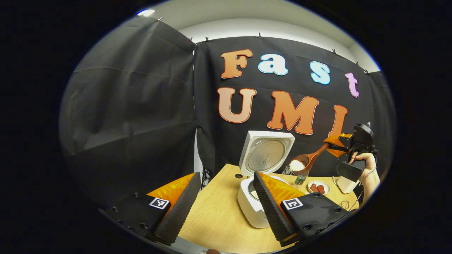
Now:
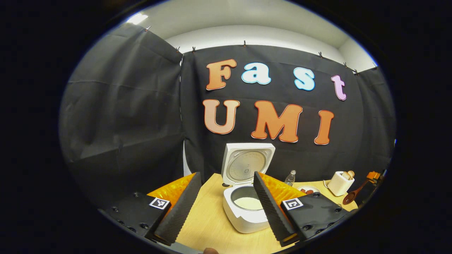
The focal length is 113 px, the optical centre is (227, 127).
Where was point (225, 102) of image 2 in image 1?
[241, 90]
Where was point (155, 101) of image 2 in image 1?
[168, 88]
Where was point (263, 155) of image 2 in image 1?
[283, 145]
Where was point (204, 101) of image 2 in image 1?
[219, 89]
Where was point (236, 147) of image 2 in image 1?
[258, 135]
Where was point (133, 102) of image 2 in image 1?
[145, 88]
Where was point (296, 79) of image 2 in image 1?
[312, 72]
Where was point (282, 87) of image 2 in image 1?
[299, 79]
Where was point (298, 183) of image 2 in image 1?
[311, 178]
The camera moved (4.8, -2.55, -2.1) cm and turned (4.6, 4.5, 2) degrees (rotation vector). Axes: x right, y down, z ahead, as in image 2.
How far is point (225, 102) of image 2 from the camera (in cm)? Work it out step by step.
Same point in image 1: (241, 90)
Lens distortion: too large to triangulate
Depth by eye ≈ 82.4 cm
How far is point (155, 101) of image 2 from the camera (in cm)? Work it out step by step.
Same point in image 1: (168, 88)
Lens distortion: too large to triangulate
Depth by eye ≈ 67.4 cm
